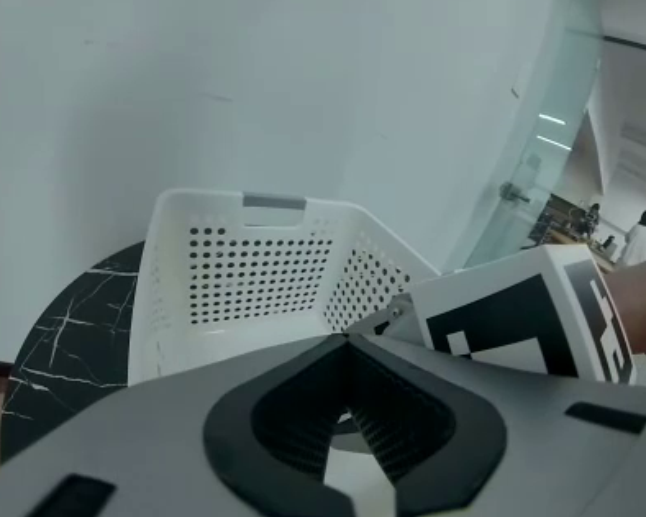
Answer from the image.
> the depth at the pale wall at 230,2? Round it.
Its depth is about 12 inches.
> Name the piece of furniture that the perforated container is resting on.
A black marbled table
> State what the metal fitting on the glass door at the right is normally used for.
It is normally used to open and close the door.
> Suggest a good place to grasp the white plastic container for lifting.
By the handle on its rim
